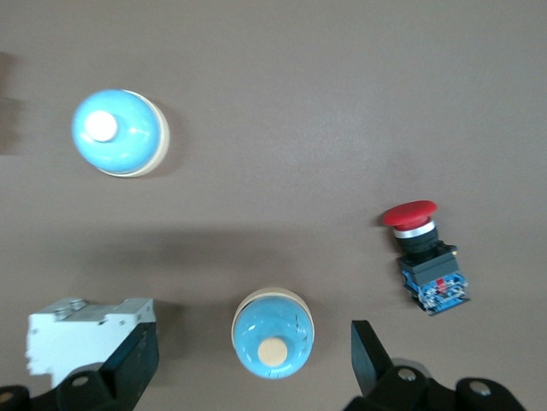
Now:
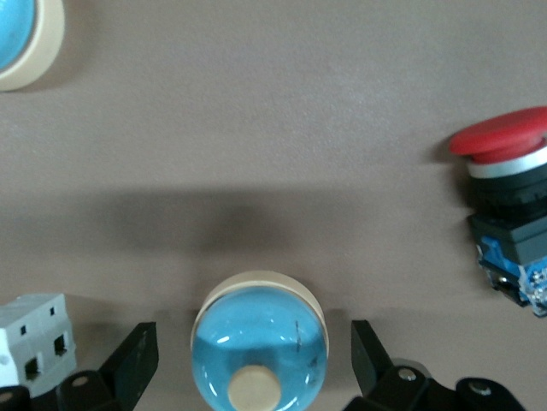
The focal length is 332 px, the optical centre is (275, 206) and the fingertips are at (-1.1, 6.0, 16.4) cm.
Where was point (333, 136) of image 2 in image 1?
[319, 209]
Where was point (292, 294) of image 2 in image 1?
[293, 301]
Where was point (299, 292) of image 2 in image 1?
[297, 300]
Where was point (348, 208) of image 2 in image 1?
[327, 251]
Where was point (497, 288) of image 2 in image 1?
[413, 300]
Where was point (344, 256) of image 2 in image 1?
[324, 279]
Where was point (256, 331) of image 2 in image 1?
[274, 320]
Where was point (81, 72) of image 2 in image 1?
[176, 168]
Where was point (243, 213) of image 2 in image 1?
[266, 252]
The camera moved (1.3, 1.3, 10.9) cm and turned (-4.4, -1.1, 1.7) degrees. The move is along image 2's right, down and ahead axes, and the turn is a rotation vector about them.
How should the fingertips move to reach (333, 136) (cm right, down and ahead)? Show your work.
Match in image 1: (319, 209)
Lens distortion: small
Corrected for the turn = (319, 209) rotated by (4.4, 1.1, -1.7) degrees = (325, 182)
Parallax in y = 182 − 136 = 46 px
Pixels from centre = 182 − 206 = -24 px
Depth = (focal length × move down − pixels from centre × move ahead) ÷ parallax = (332 × 1.3 − (-24) × 10.9) ÷ 46 = (431.6 − (-261.6)) ÷ 46 = 693.2 ÷ 46 = 15.1 cm
Right of the camera = (x − centre x) × depth ÷ focal length = (333 − 275) × 15.1 ÷ 332 = 2.6 cm
Down from the camera = (y − centre y) × depth ÷ focal length = (136 − 206) × 15.1 ÷ 332 = -3.2 cm
Offset = (right, down, depth) − fingertips = (2.6, -3.2, 15.1) − (-1.1, 6.0, 16.4) = (3.7, -9.2, -1.3) cm
If I closed now, would that point be between the fingertips? no
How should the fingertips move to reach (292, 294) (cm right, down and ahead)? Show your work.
Match in image 1: (293, 301)
Lens distortion: small
Corrected for the turn = (293, 301) rotated by (4.4, 1.1, -1.7) degrees = (301, 273)
Parallax in y = 273 − 294 = -21 px
Pixels from centre = 273 − 206 = 67 px
Depth = (focal length × move down − pixels from centre × move ahead) ÷ parallax = (332 × 1.3 − 67 × 10.9) ÷ (-21) = (431.6 − 730.3) ÷ (-21) = -298.7 ÷ (-21) = 14.2 cm
Right of the camera = (x − centre x) × depth ÷ focal length = (292 − 275) × 14.2 ÷ 332 = 0.7 cm
Down from the camera = (y − centre y) × depth ÷ focal length = (294 − 206) × 14.2 ÷ 332 = 3.8 cm
Offset = (right, down, depth) − fingertips = (0.7, 3.8, 14.2) − (-1.1, 6.0, 16.4) = (1.8, -2.2, -2.2) cm
If I closed now, would that point be between the fingertips? no
